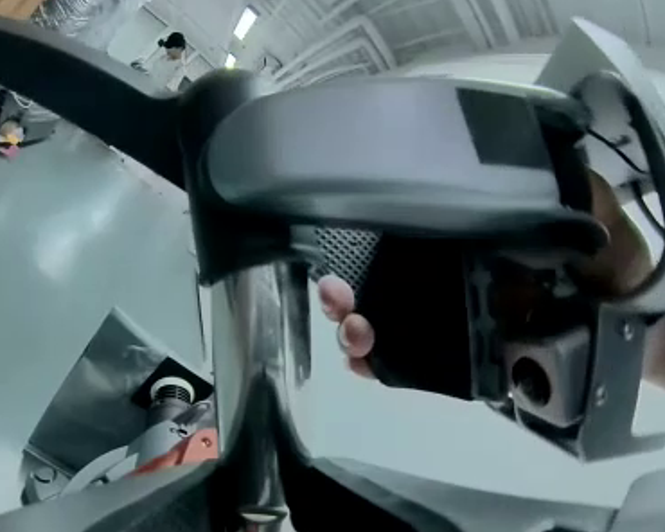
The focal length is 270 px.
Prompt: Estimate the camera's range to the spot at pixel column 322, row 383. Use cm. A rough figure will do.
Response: 61 centimeters

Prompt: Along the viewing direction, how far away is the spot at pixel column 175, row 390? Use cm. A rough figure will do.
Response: 29 centimeters

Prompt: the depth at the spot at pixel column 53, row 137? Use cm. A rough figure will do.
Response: 124 centimeters

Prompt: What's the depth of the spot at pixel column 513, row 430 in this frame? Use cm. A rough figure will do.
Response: 41 centimeters

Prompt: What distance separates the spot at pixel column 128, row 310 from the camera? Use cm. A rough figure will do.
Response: 85 centimeters

